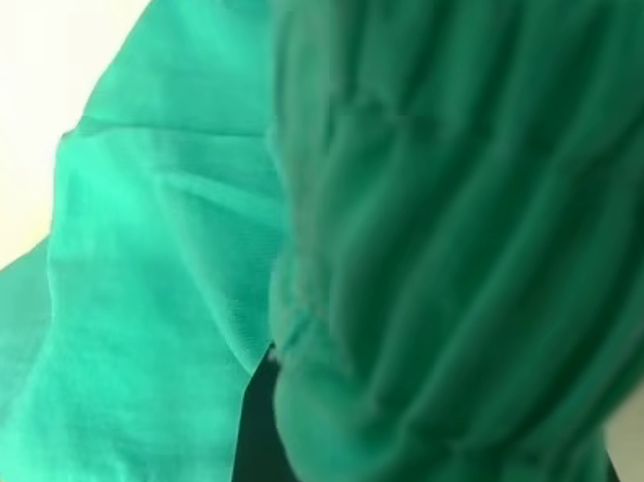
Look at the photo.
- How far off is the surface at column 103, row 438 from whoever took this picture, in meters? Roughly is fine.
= 0.12
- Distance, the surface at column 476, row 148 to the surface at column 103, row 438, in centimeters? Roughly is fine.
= 9
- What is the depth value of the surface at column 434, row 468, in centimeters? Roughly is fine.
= 6
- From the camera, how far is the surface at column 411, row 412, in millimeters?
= 65
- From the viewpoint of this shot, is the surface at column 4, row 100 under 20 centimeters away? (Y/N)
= N
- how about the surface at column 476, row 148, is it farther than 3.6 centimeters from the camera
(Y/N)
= Y
